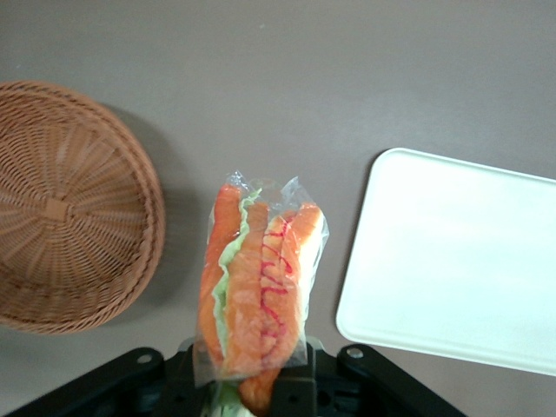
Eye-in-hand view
Input: Need the farther of the sandwich seen at 260,296 and the surface at 541,156 from the camera.
Output: surface at 541,156
Input: Need the farther of the surface at 3,155 and the surface at 490,370 from the camera.
Output: surface at 490,370
Input: Need the farther of the surface at 274,347 and the surface at 454,208 from the camera.
Output: surface at 454,208
Input: So how far away from us is the surface at 129,74 in this picture? Use cm.
Output: 41.0
